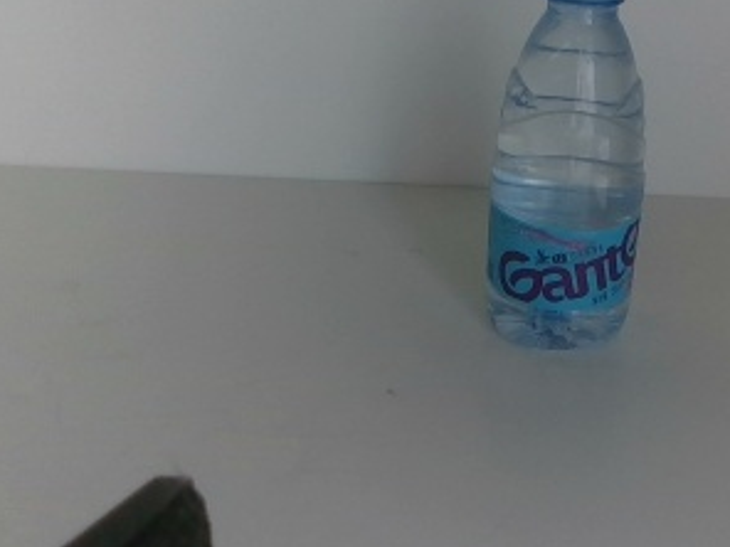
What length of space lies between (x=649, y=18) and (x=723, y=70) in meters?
0.055

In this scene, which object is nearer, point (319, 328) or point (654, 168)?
point (319, 328)

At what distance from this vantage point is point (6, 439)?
437 mm

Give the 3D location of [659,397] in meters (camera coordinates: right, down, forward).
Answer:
(0.127, 0.054, 0.471)

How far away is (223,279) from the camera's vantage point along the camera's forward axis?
0.554m

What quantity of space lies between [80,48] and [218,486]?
1.035ft

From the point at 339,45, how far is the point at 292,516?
31.0 cm

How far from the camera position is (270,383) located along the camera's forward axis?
1.557ft

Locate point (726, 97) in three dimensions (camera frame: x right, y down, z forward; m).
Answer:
(0.209, -0.103, 0.629)

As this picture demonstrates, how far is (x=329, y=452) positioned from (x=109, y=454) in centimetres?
8.0

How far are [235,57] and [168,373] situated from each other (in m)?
0.223

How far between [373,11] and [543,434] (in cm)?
27.9

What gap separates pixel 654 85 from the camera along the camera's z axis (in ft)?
2.060

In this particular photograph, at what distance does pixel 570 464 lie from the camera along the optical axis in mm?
429

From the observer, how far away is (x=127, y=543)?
0.101 m

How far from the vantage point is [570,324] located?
0.486m

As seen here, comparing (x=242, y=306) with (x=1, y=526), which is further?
(x=242, y=306)

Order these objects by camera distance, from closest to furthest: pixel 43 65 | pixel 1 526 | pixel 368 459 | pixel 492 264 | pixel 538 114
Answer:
pixel 1 526 → pixel 368 459 → pixel 538 114 → pixel 492 264 → pixel 43 65

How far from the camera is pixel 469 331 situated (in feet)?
1.693

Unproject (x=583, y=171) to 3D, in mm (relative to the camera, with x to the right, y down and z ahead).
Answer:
(92, -43, 464)

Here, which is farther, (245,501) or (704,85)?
(704,85)

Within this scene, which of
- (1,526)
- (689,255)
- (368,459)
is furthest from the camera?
(689,255)

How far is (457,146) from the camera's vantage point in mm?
652
